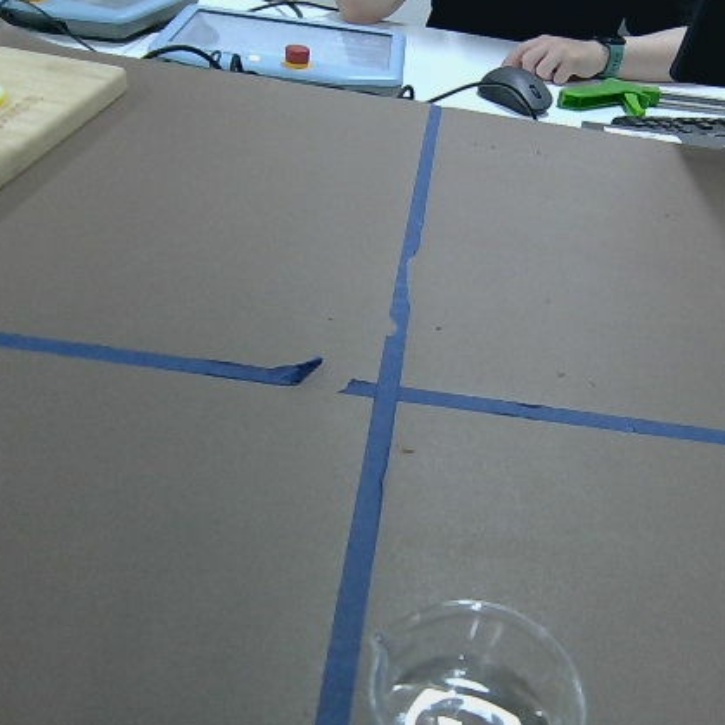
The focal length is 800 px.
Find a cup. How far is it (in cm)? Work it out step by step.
Location: (476, 703)
Edge pixels: (371, 695), (582, 695)
Size in the image = 582 - 371 = 211 px
Physical size ≈ 6.7 cm
Depth = focal length · physical size / size in the image = 800 · 6.7 / 211 = 25.4 cm
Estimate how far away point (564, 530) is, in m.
0.309
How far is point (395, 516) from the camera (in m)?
0.302
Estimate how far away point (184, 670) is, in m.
0.240
